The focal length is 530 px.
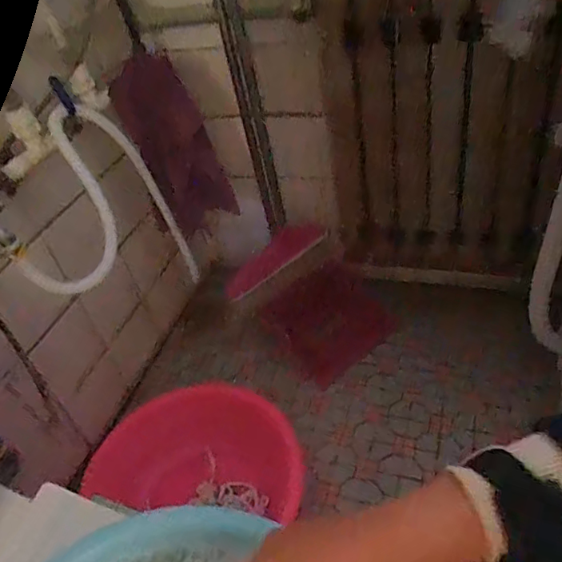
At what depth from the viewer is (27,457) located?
0.85m

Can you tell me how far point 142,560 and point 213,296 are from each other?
762 millimetres

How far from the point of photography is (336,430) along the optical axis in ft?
3.43

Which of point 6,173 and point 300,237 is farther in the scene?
point 300,237

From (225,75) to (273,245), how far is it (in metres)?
0.38

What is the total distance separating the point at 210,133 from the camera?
3.435 ft

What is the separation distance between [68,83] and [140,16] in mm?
200

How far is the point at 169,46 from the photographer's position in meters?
0.95

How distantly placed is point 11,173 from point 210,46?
39.1 cm

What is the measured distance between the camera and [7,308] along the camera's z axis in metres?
0.99

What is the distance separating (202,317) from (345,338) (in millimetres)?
328

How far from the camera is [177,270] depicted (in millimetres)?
1130

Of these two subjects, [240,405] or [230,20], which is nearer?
[230,20]

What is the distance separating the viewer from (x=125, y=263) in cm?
109.2

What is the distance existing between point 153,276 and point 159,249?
67 mm

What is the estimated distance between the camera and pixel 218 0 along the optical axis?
2.659 feet

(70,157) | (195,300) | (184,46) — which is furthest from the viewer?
(195,300)

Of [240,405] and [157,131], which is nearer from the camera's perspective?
[240,405]

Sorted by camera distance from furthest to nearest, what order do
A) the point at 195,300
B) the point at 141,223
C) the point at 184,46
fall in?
the point at 195,300 → the point at 141,223 → the point at 184,46

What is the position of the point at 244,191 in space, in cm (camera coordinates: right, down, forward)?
(-7.7, -18.7, 109.8)

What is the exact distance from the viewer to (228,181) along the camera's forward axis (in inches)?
43.33

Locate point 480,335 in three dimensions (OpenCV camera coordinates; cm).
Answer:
(39.2, 10.7, 103.0)

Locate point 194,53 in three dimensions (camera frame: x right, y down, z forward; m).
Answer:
(-0.154, -0.407, 0.937)
